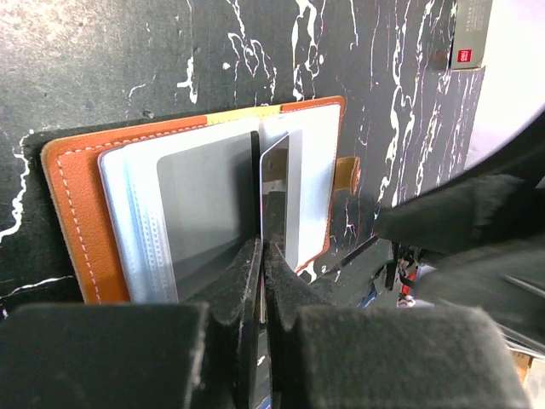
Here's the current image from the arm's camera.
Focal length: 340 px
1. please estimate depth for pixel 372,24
0.220 meters
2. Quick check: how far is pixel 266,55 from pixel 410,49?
0.188 meters
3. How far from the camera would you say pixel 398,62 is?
0.265 meters
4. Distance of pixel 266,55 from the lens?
0.151 meters
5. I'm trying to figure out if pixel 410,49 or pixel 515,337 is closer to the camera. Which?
Pixel 515,337
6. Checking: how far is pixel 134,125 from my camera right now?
0.109 meters
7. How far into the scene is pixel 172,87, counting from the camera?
0.118 meters
